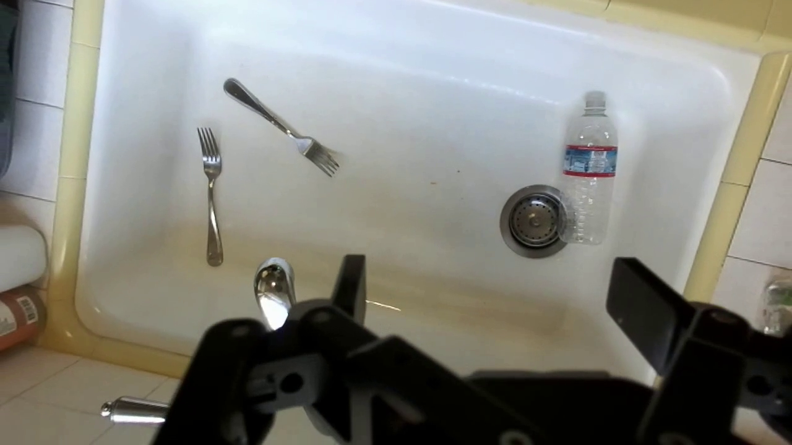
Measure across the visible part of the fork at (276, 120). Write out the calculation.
Actual span: about 20.9 cm
Endpoints: (226, 81), (337, 169)
Span in pixels = sqrt((337 - 226)^2 + (169 - 81)^2) = 142 px
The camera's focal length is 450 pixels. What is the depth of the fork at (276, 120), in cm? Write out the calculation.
Depth = focal length * actual span / span in pixels = 450 * 20.9 / 142 = 66.2 cm
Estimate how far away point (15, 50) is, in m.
0.497
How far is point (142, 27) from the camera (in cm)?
56.6
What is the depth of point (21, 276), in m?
0.522
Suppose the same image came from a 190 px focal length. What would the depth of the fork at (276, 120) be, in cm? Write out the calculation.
Depth = focal length * actual span / span in pixels = 190 * 20.9 / 142 = 28.0 cm
